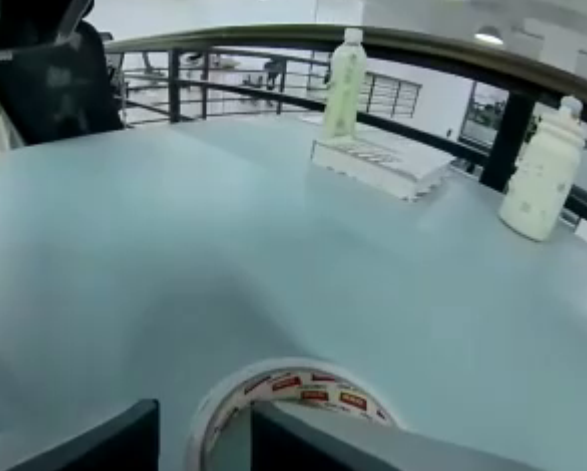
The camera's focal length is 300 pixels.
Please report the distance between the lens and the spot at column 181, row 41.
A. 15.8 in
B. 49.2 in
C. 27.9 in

B. 49.2 in

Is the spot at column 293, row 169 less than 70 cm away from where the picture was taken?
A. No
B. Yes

B. Yes

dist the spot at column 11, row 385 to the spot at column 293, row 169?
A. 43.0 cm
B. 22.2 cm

A. 43.0 cm

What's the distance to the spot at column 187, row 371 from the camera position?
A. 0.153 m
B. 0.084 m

A. 0.153 m

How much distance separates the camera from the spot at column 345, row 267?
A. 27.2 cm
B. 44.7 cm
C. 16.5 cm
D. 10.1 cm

A. 27.2 cm

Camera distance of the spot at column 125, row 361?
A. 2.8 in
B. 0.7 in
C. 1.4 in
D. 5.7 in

D. 5.7 in

